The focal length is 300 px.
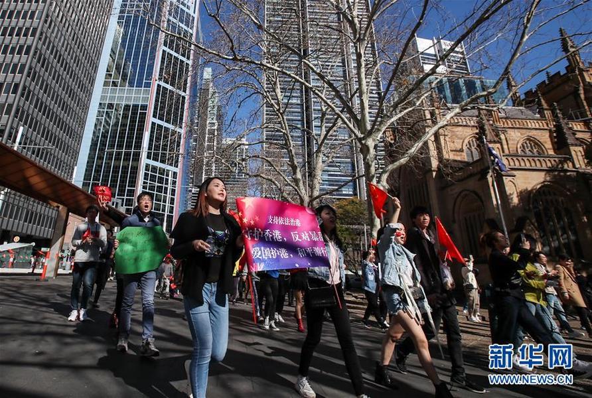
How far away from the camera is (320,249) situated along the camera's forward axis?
3.30 m

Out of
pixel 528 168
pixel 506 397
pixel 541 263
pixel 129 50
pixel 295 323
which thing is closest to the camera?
pixel 506 397

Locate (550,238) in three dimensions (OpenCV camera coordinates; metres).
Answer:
(18.63, 2.89, 21.83)

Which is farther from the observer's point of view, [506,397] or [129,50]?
[129,50]

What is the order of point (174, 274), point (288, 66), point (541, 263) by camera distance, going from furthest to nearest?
point (288, 66) > point (541, 263) > point (174, 274)

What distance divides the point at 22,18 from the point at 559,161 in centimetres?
7845

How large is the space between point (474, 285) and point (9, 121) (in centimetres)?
5990

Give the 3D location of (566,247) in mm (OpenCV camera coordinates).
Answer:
(19768, 3517, 21797)

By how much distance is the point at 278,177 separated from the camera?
22641 millimetres

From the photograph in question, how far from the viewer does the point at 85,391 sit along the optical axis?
105 inches

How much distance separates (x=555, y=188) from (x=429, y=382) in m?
26.6

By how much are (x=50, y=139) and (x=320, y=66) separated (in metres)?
60.6

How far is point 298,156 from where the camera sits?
76.9 feet

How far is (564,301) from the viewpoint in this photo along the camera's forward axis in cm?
584

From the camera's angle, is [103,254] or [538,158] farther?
[538,158]

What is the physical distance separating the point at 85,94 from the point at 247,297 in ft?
235

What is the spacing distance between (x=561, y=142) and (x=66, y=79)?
250 feet

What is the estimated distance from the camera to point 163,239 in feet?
13.5

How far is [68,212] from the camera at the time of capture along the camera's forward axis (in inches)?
590

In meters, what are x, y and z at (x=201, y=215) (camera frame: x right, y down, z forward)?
(-0.82, 0.15, 2.58)

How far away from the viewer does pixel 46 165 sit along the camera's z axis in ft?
170

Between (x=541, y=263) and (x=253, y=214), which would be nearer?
(x=253, y=214)

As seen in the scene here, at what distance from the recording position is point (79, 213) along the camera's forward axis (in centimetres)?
1600
